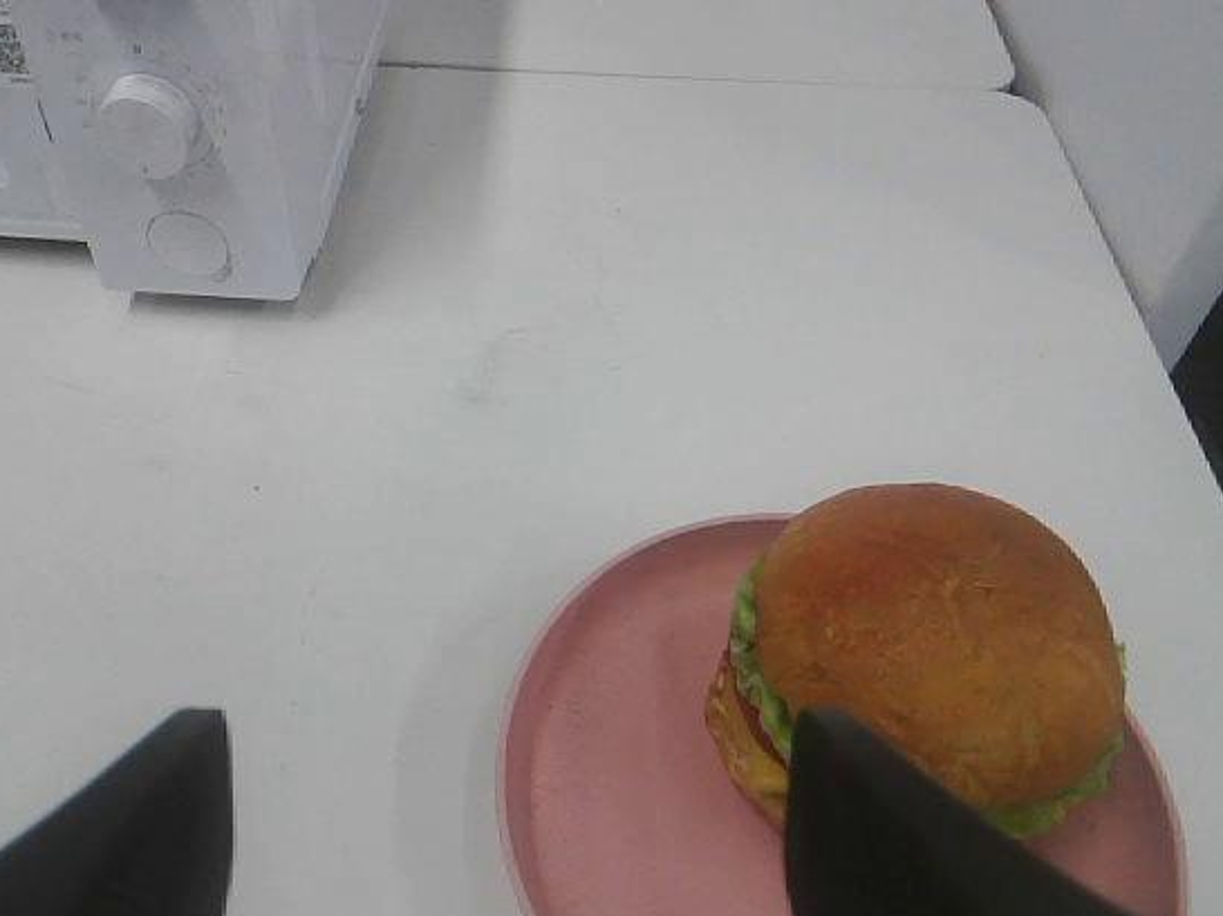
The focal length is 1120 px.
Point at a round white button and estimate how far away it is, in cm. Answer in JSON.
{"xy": [146, 122], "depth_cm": 43.3}
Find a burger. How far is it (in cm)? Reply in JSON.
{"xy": [923, 610], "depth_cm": 29.1}
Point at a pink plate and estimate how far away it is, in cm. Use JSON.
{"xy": [643, 867], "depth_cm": 34.6}
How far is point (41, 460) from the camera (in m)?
0.468
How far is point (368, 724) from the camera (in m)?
0.385
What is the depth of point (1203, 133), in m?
0.526
